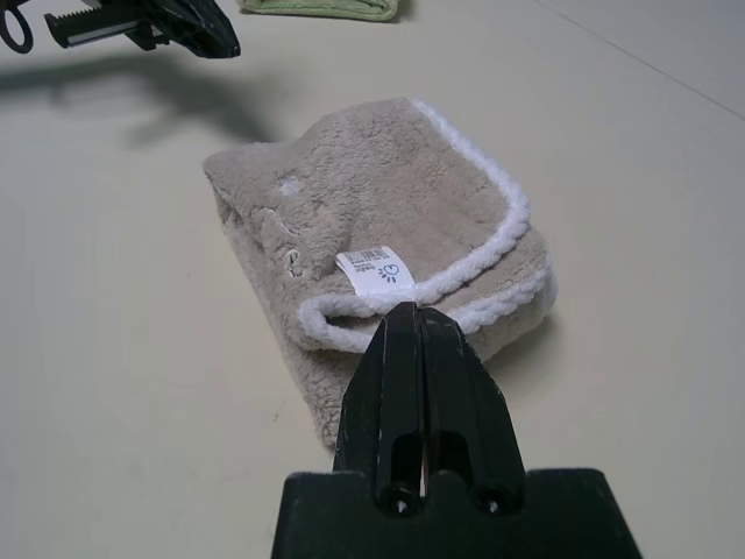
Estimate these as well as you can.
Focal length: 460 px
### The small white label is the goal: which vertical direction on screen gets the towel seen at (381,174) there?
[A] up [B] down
B

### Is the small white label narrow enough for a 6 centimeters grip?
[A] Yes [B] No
A

